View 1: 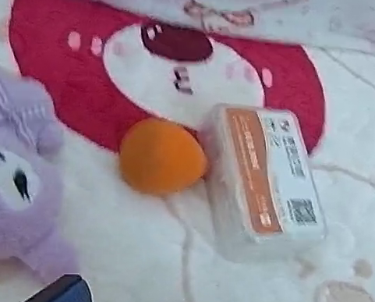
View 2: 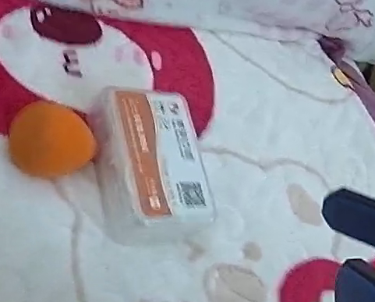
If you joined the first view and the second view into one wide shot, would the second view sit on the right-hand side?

Yes

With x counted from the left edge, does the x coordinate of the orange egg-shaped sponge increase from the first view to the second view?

No

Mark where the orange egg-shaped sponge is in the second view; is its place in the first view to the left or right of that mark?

Right

